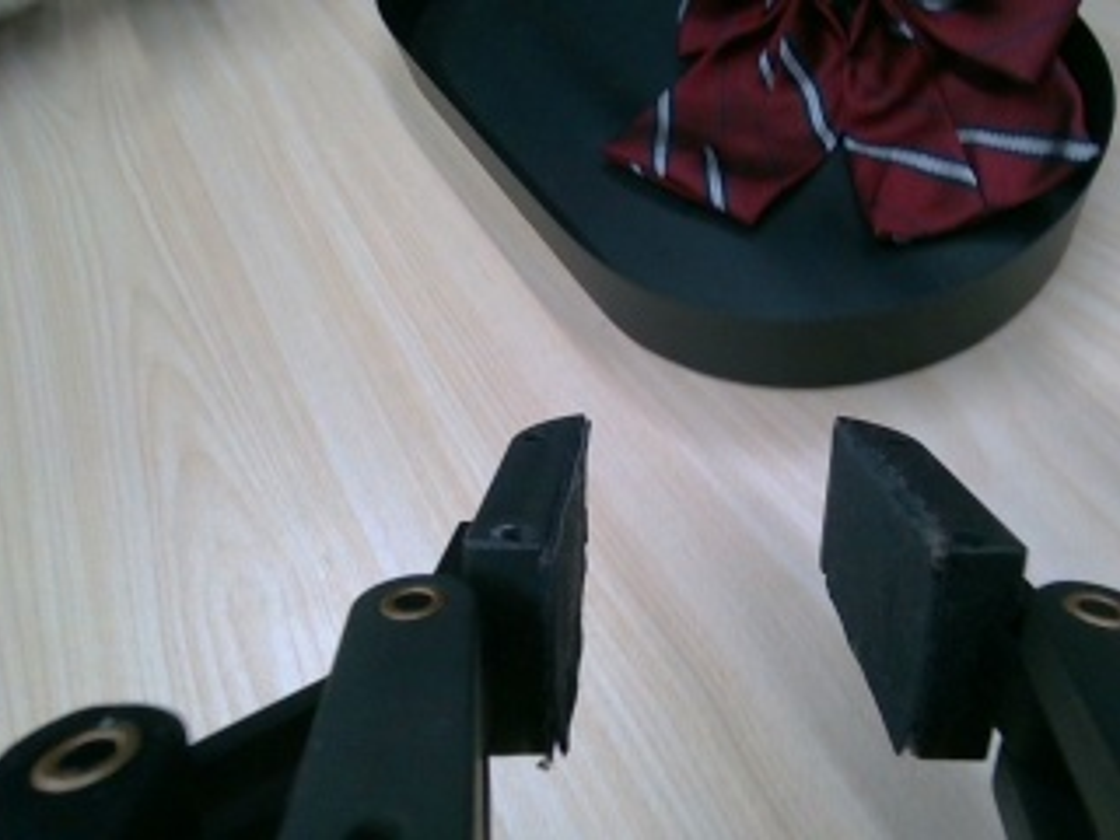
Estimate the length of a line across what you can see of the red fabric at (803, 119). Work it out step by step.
Real size ~ 13.1 cm
Opposite edges: (635, 119), (1079, 119)
Size in pixels = 1079 - 635 = 444 px
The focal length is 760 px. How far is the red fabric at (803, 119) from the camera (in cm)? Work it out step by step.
Distance from the camera = focal length * real size / size in pixels = 760 * 13.1 / 444 = 22.4 cm
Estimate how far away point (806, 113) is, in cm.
24.2
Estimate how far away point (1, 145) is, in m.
0.348
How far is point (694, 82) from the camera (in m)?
0.254
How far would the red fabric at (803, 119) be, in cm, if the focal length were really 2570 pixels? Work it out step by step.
Distance from the camera = focal length * real size / size in pixels = 2570 * 13.1 / 444 = 75.8 cm
